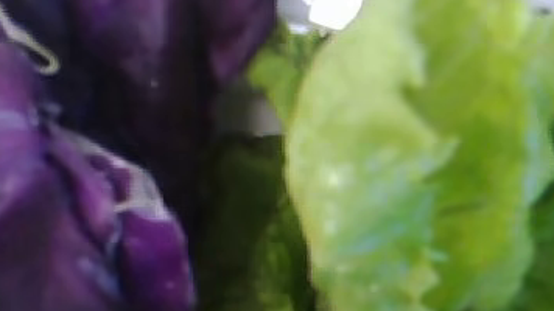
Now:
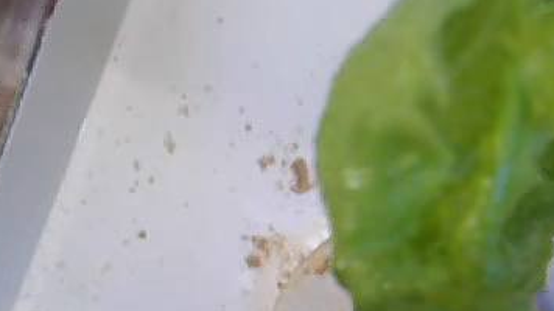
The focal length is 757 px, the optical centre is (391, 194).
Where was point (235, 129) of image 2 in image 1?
out of view
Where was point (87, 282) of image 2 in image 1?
out of view
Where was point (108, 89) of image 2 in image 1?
out of view
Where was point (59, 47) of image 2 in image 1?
out of view
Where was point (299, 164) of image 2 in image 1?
out of view
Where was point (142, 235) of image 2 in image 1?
out of view
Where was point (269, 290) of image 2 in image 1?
out of view
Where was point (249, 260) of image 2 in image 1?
out of view
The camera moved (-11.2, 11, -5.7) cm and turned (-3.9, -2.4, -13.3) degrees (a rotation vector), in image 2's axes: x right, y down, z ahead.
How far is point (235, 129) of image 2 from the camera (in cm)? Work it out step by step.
In image 1: out of view, so can't triangulate
Estimated depth ≈ 24.8 cm
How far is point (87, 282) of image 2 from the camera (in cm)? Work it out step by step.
In image 1: out of view, so can't triangulate
Estimated depth ≈ 26.8 cm
